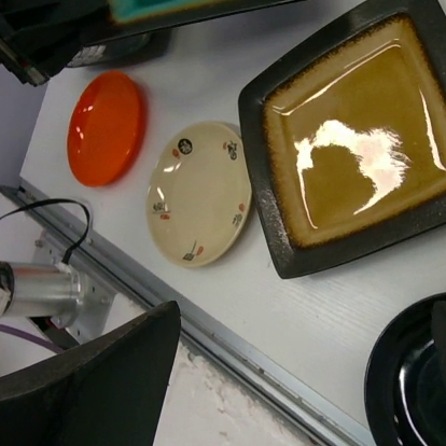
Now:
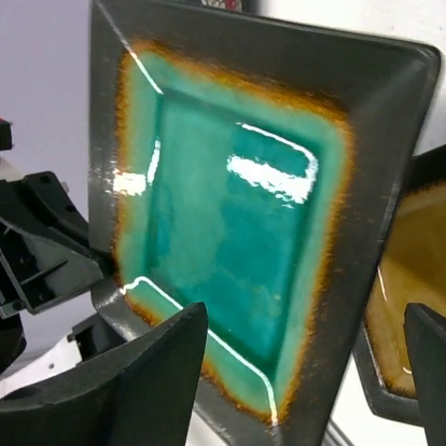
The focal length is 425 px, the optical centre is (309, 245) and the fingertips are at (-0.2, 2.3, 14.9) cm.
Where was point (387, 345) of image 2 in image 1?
[295, 210]
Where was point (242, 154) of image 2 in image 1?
out of view
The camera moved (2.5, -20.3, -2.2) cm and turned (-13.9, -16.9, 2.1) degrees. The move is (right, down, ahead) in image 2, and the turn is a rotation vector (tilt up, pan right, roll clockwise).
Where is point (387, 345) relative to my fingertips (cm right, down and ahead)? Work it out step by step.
In image 1: (295, 210)
Lens distortion: small
With the camera's turn undone = (295, 210) rotated by (13.9, 16.9, -2.1) degrees = (423, 96)
Disparity in y = 96 − 345 = -249 px
Pixels from centre = 96 − 245 = -149 px
Depth = (focal length × move down − pixels from centre × move ahead) / disparity = (425 × (-20.3) − (-149) × (-2.2)) / (-249) = (-8627.5 − 327.8) / (-249) = -8955.3 / (-249) = 36.0 cm
Right of the camera = (x − centre x) × depth / focal length = (387 − 309) × 36.0 / 425 = 6.6 cm
Down from the camera = (y − centre y) × depth / focal length = (345 − 245) × 36.0 / 425 = 8.5 cm
From the fingertips = (right, down, depth) − fingertips = (6.6, 8.5, 36.0) − (-0.2, 2.3, 14.9) = (6.8, 6.2, 21.1) cm
Between the fingers? no
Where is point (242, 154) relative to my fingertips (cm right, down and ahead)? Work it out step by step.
In image 1: out of view, so can't triangulate
Estimated depth ≈ 18.8 cm
Right of the camera = (x − centre x) × depth / focal length = (242 − 309) × 18.8 / 425 = -3.0 cm
Down from the camera = (y − centre y) × depth / focal length = (154 − 245) × 18.8 / 425 = -4.0 cm
From the fingertips = (right, down, depth) − fingertips = (-3.0, -4.0, 18.8) − (-0.2, 2.3, 14.9) = (-2.8, -6.3, 3.9) cm
Between the fingers? no
